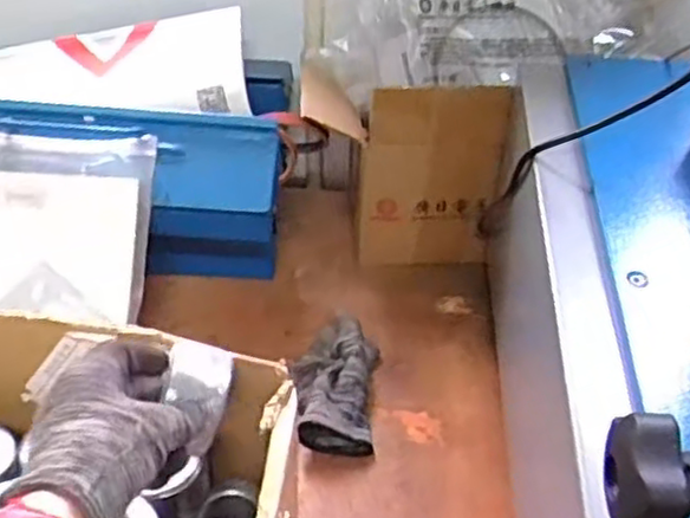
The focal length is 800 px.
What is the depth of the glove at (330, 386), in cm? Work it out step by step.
Endpoints: (339, 316), (328, 455)
Actual size ≈ 12.5 cm
Size in the image = √((339 − 328)² + (455 − 316)²) = 139 px
Depth = focal length × actual size / size in the image = 800 × 12.5 / 139 = 71.9 cm
